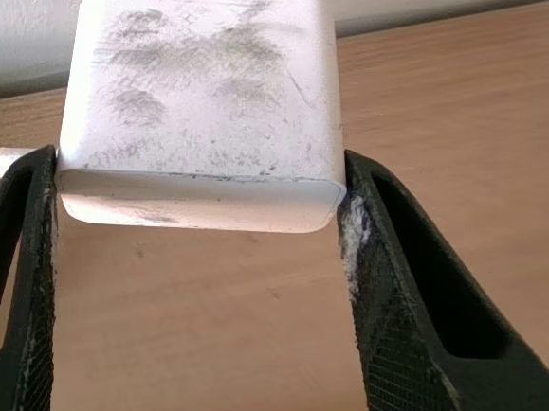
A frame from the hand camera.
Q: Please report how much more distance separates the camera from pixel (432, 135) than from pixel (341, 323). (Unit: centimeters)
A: 4.3
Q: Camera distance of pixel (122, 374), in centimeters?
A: 20.3
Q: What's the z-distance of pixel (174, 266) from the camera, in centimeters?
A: 22.4
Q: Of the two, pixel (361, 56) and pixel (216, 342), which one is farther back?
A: pixel (361, 56)
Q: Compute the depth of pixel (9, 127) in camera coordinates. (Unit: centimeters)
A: 23.7
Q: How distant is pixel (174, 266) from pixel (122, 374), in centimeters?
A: 4.3
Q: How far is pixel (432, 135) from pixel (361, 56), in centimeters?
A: 4.8
